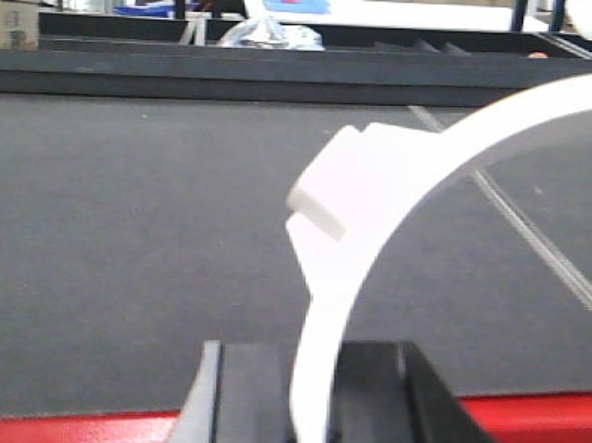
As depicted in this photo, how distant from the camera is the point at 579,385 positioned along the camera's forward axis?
0.597 m

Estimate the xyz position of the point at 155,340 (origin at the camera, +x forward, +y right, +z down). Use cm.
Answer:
(63.3, -11.9, 10.2)

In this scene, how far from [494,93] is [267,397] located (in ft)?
4.276

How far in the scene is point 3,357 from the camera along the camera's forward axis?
0.605 m

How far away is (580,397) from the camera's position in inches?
23.07

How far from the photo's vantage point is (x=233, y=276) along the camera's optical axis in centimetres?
73.9

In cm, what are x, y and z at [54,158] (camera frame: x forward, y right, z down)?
(100.7, -32.8, -8.5)

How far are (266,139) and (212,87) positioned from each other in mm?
216

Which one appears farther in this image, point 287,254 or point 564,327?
point 287,254

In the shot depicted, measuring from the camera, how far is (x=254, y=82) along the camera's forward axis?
50.13 inches

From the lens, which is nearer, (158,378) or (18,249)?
(158,378)

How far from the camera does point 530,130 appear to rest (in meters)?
0.128

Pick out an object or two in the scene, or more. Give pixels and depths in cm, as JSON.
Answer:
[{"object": "white PVC pipe wall", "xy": [430, 169], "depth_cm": 12.3}]

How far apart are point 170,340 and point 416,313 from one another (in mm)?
227

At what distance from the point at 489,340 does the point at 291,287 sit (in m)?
0.194

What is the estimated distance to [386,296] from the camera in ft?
2.355

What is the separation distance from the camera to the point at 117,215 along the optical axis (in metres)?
0.855

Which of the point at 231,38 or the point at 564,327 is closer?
the point at 564,327
